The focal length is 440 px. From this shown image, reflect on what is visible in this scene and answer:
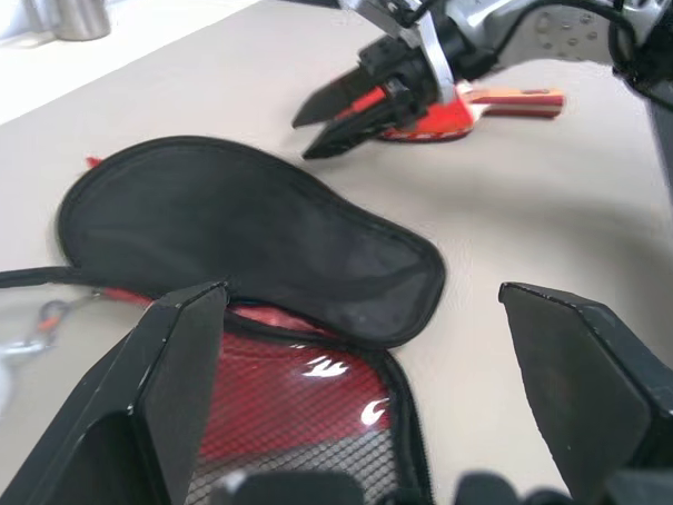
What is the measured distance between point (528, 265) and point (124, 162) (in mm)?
315

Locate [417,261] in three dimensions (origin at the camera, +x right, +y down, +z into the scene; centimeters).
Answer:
(5.2, 0.7, 29.0)

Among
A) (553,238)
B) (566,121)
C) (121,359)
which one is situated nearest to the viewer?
(121,359)

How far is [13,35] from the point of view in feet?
1.935

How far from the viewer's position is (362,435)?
20.4 centimetres

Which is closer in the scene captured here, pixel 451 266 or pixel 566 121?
pixel 451 266

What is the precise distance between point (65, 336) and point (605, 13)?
37.5 cm

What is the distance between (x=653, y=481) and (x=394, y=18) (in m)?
0.309

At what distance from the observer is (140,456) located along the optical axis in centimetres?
6.0

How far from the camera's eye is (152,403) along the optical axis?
0.061m

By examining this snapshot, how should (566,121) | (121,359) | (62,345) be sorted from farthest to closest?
1. (566,121)
2. (62,345)
3. (121,359)

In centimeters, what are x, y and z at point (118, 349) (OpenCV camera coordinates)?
(-3.4, 1.5, 6.7)

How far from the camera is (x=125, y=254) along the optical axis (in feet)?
0.901

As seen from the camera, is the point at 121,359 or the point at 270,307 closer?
the point at 121,359

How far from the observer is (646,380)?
6.2cm

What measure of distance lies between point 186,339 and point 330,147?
0.961ft

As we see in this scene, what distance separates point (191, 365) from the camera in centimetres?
7.7

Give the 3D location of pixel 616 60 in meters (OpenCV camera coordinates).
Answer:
(0.185, -0.127, 0.291)

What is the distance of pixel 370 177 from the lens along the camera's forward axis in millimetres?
370

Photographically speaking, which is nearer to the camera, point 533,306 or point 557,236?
point 533,306

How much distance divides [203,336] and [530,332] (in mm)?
68

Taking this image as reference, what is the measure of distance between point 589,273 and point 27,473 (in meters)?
0.326

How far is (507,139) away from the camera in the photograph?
0.436 m
